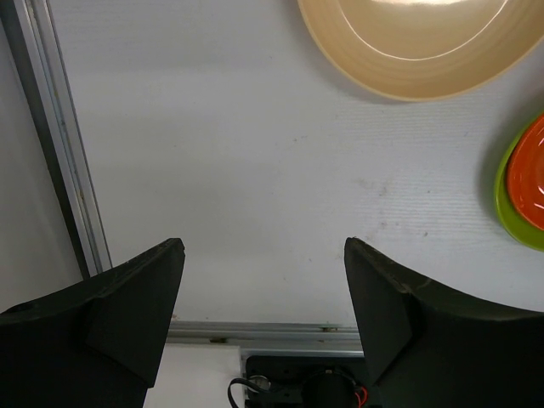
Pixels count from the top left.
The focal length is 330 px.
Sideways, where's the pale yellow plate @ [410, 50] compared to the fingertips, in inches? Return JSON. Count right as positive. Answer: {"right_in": 4.5}
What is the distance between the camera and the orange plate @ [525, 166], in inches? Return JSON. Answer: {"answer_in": 11.1}
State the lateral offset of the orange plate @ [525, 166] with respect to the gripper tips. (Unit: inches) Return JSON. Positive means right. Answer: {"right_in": 8.8}
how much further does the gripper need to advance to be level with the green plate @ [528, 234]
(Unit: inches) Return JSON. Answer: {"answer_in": 3.6}
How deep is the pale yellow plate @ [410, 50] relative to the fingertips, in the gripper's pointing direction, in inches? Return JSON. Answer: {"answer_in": 7.0}
